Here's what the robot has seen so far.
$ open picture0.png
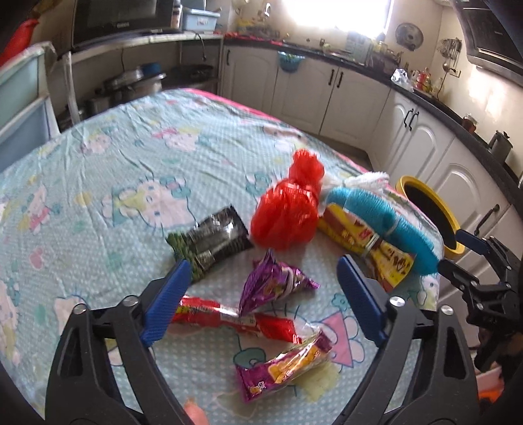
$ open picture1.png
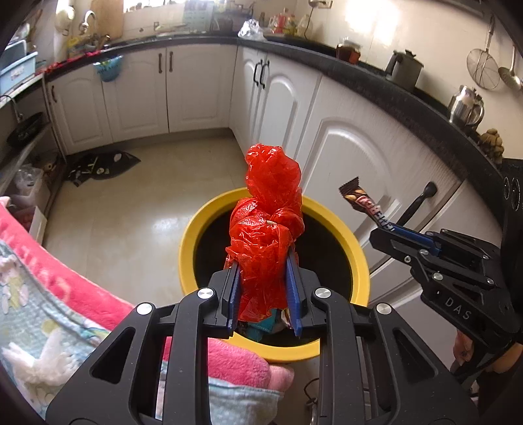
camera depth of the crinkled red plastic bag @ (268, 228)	4.3 in
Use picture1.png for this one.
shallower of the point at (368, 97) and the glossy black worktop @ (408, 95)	The glossy black worktop @ (408, 95)
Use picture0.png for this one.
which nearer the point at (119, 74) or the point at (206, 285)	The point at (206, 285)
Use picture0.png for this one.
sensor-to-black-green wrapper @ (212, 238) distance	6.9 in
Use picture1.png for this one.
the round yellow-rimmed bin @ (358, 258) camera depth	11.1 in
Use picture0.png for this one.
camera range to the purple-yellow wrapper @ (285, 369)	4.2 in
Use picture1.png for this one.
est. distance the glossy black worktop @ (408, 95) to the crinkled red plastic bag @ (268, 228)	11.1 in
